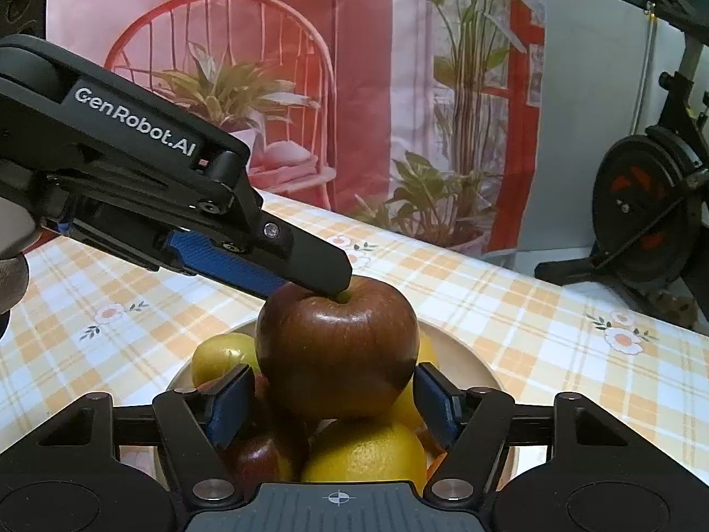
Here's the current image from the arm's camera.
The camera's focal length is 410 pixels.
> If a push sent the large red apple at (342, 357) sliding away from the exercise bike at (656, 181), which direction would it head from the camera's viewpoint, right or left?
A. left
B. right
A
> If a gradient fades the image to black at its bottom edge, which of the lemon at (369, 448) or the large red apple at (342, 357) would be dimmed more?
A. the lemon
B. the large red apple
A
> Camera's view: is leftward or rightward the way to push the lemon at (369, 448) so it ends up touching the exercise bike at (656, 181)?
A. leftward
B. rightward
B
